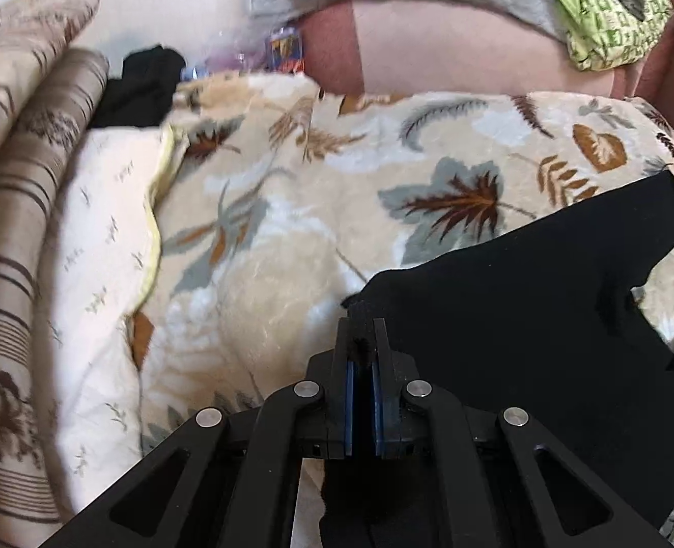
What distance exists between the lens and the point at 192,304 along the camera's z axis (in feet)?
0.77

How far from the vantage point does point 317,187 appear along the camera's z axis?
11.41 inches

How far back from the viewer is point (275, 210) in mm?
228

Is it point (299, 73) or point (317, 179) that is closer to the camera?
point (317, 179)

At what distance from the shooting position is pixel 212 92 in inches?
16.05

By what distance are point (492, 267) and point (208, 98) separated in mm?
465

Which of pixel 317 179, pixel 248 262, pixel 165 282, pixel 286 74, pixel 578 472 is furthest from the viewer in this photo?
pixel 286 74

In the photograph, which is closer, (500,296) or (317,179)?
(500,296)

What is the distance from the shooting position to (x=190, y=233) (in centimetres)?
28.6

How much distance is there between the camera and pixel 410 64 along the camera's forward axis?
1.431ft

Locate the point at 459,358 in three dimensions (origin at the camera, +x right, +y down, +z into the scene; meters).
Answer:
(0.072, 0.051, 0.172)

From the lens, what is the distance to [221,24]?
525mm

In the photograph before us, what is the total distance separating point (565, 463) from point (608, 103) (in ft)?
2.60

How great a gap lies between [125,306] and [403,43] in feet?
1.76

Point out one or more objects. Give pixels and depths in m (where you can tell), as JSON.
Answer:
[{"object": "black pants", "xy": [541, 329], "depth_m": 0.177}, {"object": "leaf-print blanket", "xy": [271, 248], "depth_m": 0.197}, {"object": "cream quilt", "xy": [93, 227], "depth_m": 0.233}, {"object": "striped cushion", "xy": [11, 207]}]

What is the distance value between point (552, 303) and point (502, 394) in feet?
0.26

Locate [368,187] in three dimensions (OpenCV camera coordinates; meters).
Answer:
(0.031, -0.086, 0.302)

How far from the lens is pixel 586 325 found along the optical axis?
0.573 feet
